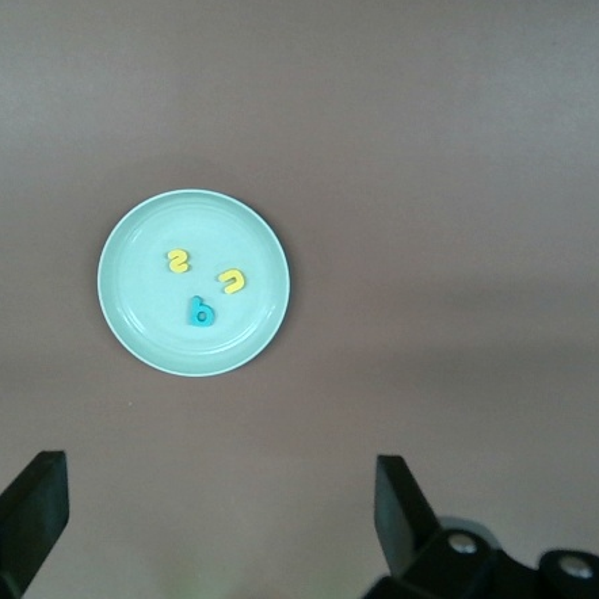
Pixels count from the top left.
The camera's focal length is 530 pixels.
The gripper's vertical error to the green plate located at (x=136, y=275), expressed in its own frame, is 14 mm up.
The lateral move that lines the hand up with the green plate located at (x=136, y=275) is 118 mm to the left.
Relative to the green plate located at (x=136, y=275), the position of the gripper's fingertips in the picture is lower.
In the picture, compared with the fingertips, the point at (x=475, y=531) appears lower.
